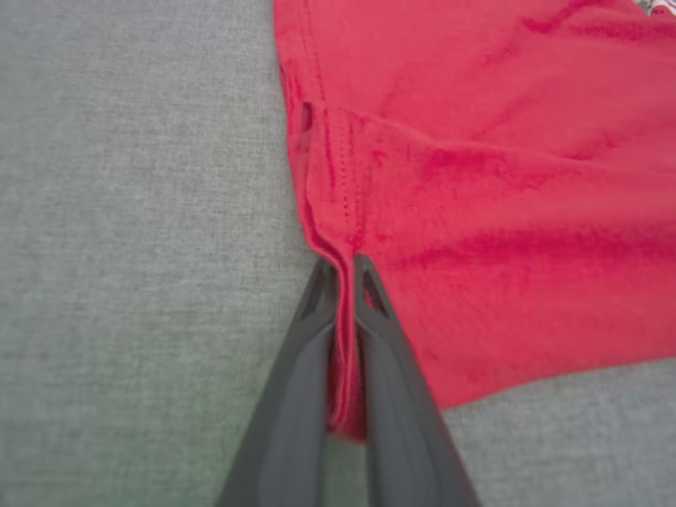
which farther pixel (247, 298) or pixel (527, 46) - pixel (527, 46)
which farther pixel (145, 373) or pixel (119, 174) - pixel (119, 174)
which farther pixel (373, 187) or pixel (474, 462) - pixel (373, 187)
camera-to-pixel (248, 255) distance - 0.105 meters
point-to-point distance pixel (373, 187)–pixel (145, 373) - 0.085 meters
